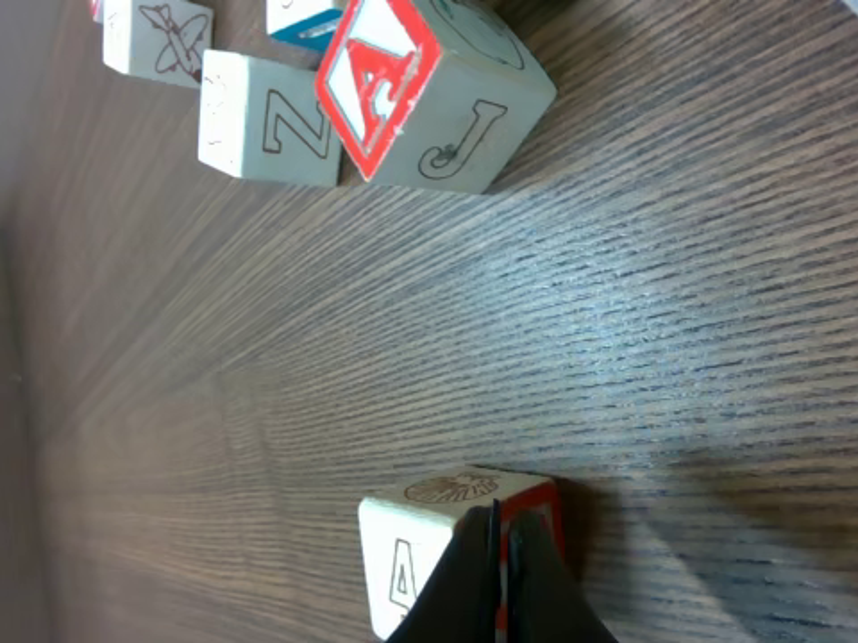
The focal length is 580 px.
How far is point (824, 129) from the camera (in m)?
0.083
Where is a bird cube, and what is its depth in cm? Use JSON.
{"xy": [433, 83], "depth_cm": 9.6}
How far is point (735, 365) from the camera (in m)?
0.095
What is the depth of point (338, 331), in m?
0.178
